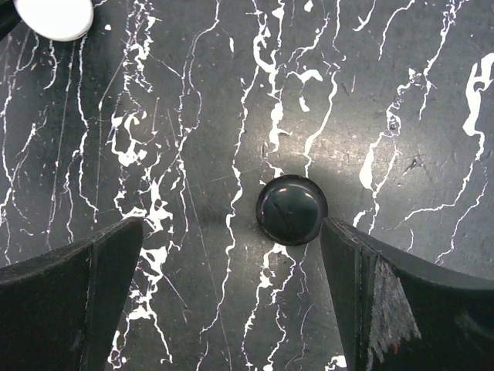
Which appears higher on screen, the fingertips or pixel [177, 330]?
The fingertips
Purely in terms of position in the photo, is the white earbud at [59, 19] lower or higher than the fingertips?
Higher
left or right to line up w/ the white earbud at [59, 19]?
Left
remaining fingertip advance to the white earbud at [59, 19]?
16.0 centimetres
